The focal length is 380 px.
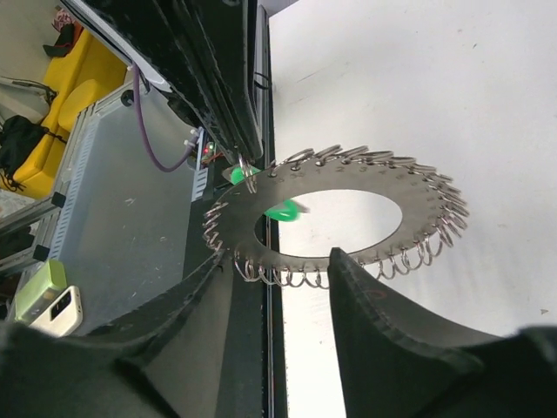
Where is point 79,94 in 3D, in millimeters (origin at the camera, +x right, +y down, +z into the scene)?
(-1222, -703, 2315)

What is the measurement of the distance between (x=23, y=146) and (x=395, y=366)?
8.654 feet

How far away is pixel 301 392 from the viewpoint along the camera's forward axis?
0.355 m

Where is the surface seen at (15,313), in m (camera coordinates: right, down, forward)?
(-0.473, 0.189, 0.673)

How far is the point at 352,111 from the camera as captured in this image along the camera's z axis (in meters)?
0.484

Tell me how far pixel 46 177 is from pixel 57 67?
0.999 meters

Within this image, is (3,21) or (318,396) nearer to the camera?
(318,396)

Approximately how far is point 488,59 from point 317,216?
0.847 ft

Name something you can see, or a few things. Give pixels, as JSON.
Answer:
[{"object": "keyring", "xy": [414, 196]}]

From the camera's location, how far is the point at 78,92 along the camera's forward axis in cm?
233.2

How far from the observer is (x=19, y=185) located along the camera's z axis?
2210 mm

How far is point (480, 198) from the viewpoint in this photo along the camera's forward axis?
34.9 centimetres

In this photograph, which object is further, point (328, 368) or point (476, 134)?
point (476, 134)

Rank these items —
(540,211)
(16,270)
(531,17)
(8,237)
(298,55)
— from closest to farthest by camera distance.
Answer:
(540,211)
(531,17)
(298,55)
(16,270)
(8,237)

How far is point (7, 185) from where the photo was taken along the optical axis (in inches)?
87.92

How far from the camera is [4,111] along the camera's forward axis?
2360mm

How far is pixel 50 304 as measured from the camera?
0.645 metres

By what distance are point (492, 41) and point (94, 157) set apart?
763 mm
